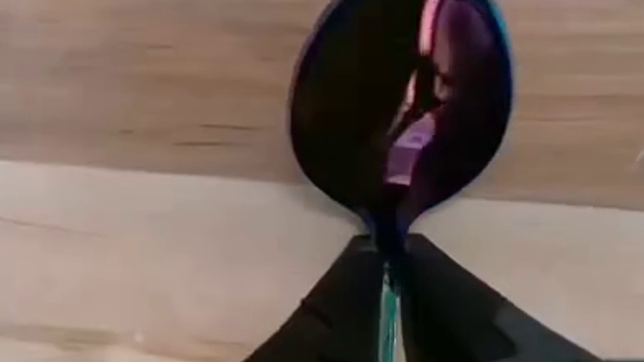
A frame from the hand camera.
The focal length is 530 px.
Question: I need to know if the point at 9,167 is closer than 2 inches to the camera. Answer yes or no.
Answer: no

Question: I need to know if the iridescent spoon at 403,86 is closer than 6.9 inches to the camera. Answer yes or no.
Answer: yes

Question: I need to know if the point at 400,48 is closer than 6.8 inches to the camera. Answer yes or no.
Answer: yes

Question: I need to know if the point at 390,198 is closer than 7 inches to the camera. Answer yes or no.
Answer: yes

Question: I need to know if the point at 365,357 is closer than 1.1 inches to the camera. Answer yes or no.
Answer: no

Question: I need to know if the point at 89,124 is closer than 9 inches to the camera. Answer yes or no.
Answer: yes

